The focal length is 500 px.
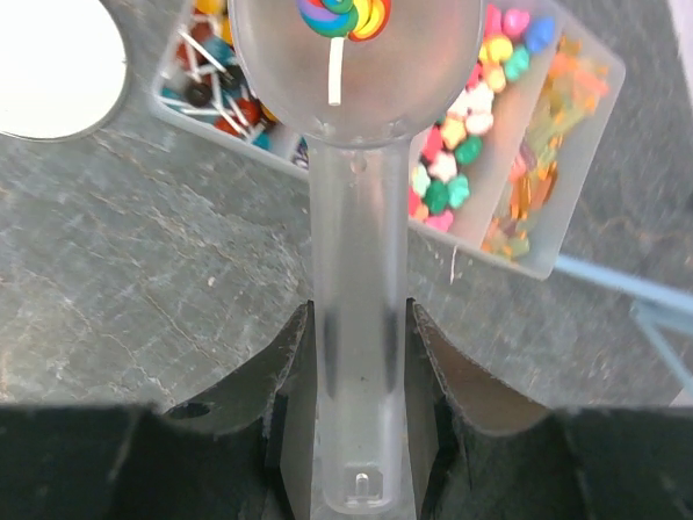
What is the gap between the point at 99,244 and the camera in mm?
284

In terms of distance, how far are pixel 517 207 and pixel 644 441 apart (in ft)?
1.204

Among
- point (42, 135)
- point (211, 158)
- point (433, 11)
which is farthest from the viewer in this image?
point (211, 158)

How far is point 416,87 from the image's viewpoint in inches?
4.39

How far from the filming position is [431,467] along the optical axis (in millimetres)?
78

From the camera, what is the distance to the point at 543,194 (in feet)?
1.249

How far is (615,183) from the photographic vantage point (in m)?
0.463

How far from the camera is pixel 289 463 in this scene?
0.078m

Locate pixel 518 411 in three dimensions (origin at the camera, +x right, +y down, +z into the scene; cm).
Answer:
(2.5, 2.2, 7.2)

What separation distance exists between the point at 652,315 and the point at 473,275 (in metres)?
0.191

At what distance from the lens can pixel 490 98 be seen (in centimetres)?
35.6

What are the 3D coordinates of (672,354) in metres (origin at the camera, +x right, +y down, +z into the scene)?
(0.373, 0.108, 0.554)

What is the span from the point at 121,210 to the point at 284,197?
9.6cm

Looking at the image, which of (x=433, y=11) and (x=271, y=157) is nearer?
(x=433, y=11)

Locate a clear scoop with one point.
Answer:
[425, 81]

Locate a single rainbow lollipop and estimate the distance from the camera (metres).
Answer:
[345,7], 0.106 metres

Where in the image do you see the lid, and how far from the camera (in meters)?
(19, 52), 0.244 meters

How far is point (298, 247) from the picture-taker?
1.101 feet

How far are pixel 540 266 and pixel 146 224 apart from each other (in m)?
0.272

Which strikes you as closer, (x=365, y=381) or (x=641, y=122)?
(x=365, y=381)
